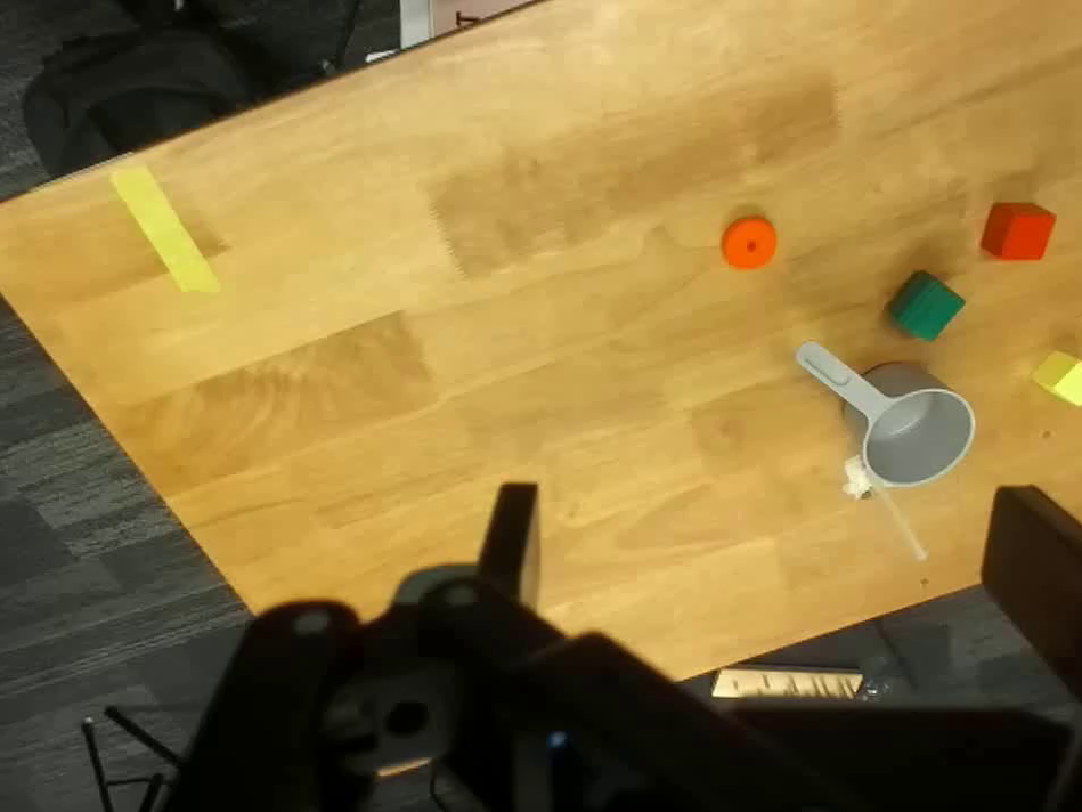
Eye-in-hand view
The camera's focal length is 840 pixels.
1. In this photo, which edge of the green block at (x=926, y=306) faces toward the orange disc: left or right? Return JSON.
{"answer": "left"}
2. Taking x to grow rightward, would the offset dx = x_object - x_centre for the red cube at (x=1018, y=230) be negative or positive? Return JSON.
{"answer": "positive"}
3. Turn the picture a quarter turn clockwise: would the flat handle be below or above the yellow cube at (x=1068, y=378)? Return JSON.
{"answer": "above"}
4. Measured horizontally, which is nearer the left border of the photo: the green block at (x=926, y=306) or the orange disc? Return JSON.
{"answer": "the orange disc"}
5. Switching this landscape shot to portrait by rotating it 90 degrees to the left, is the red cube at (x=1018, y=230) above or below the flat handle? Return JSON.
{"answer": "above"}
